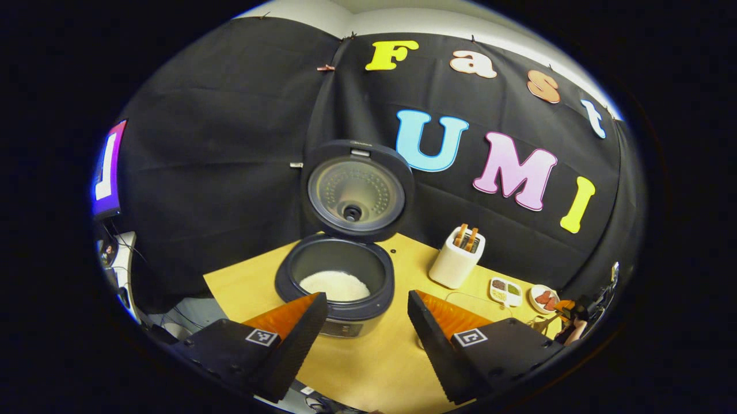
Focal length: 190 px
Q: camera distance: the point at (312,214) less than the point at (485,214)?
A: Yep
Q: what depth is the point at (379,311) at
Roughly is fine.
A: 26 cm
Q: Need depth of the point at (476,142) from the camera. Roughly is fine.
A: 63 cm
Q: Guess how far the point at (266,248) is from the lens. Roughly is fine.
A: 97 cm
Q: For this image, determine the depth of the point at (344,159). Roughly is fine.
A: 32 cm
